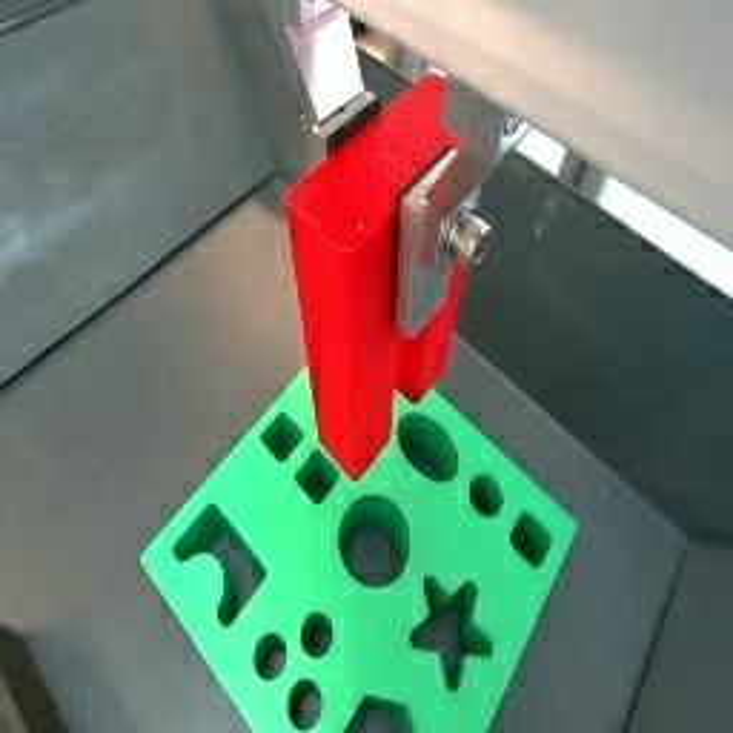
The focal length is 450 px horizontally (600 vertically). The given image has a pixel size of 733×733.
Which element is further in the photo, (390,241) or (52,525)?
(52,525)

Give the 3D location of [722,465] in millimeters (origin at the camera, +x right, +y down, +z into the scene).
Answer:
(279, 57, 339)

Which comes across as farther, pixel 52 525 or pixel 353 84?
pixel 52 525

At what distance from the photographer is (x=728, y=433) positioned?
12.84 inches

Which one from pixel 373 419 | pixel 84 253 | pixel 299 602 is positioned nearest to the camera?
pixel 373 419

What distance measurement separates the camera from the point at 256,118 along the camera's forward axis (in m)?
0.546

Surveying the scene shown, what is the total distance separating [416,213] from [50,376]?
453 millimetres

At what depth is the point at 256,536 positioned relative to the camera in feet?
1.067

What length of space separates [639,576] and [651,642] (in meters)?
0.039

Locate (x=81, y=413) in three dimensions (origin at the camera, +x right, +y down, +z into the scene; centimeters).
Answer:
(-26.0, 3.4, 41.7)

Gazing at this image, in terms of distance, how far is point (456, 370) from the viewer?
1.504ft

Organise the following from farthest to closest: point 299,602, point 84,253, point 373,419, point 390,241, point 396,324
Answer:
point 84,253 > point 299,602 > point 373,419 > point 396,324 > point 390,241

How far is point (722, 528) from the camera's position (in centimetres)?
36.2

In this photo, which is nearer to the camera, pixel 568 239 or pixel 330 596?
pixel 330 596

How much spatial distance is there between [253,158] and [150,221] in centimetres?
14.3

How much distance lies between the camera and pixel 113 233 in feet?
1.506

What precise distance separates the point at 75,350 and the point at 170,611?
9.10 inches

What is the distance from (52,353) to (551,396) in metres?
0.493

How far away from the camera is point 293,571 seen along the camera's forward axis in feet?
1.037

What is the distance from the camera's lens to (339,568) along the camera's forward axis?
0.319 metres

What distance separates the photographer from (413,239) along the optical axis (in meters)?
0.115

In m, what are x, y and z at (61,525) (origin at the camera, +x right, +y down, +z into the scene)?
(-0.248, 0.100, 0.370)

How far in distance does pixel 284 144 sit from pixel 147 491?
33.4 cm
